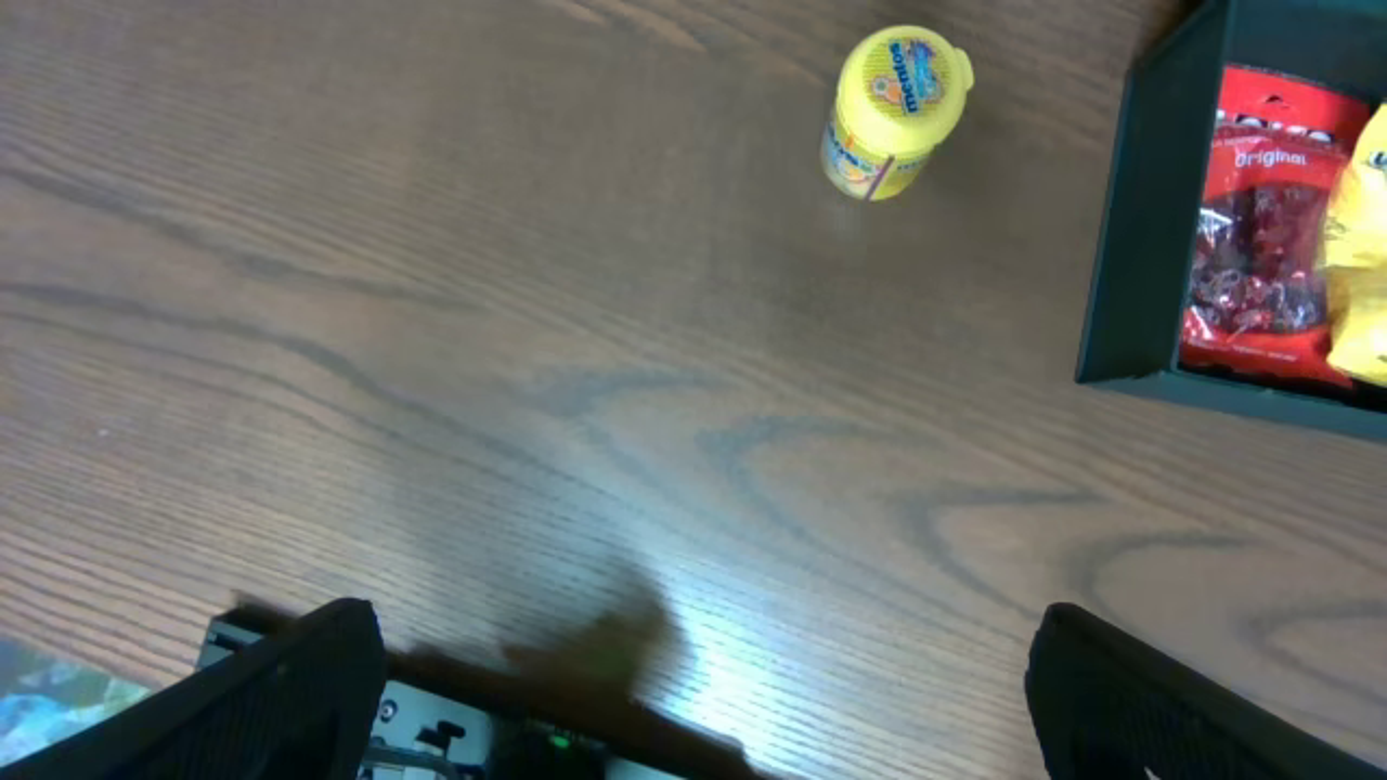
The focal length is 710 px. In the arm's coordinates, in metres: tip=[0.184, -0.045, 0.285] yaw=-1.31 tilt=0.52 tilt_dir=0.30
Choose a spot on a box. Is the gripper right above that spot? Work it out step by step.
Box: at (1312, 40)
Spot straight below the gripper: (706, 485)
Offset right in the image ≈ 0.282 m
Offset up in the image ≈ 0.215 m
Image right, in the arm's axes = (cos(yaw), sin(yaw)) = (cos(-1.31), sin(-1.31)) = (0.258, -0.966)
Image up, in the arm's axes = (-sin(yaw), cos(yaw)) = (0.966, 0.258)
Move = offset right * image right + offset up * image up = 0.282 * (0.258, -0.966) + 0.215 * (0.966, 0.258) = (0.280, -0.217) m
New position = tip + move = (0.184, -0.045) + (0.280, -0.217) = (0.464, -0.262) m
Distance to move = sqrt(0.280^2 + (-0.217)^2) = 0.354 m
Lined up (within 0.02 m)? 0.354 >= 0.02, so no
